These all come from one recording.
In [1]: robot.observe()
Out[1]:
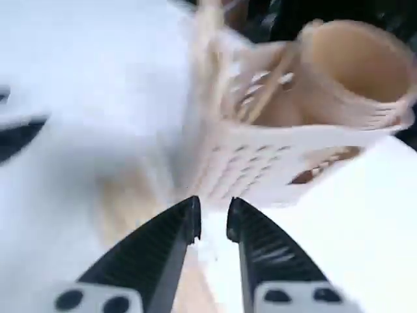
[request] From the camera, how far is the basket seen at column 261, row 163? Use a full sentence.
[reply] The basket seen at column 261, row 163 sits 21.8 centimetres from the camera.
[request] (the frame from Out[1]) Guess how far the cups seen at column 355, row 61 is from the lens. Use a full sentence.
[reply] The distance between the lens and the cups seen at column 355, row 61 is 20.8 centimetres.
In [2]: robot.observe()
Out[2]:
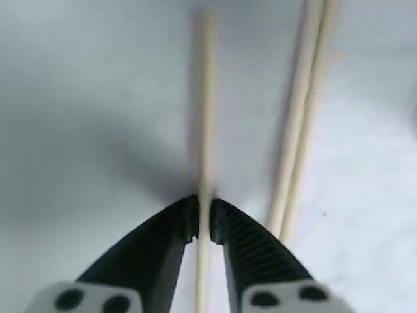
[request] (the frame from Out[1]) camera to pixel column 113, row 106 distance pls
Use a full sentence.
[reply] The camera depth at pixel column 113, row 106 is 34.2 centimetres.
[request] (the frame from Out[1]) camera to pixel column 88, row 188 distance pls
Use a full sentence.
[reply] Pixel column 88, row 188 sits 29.0 centimetres from the camera.
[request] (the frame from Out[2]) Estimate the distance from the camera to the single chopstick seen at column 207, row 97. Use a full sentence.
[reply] The single chopstick seen at column 207, row 97 appears at a camera distance of 12.0 centimetres.
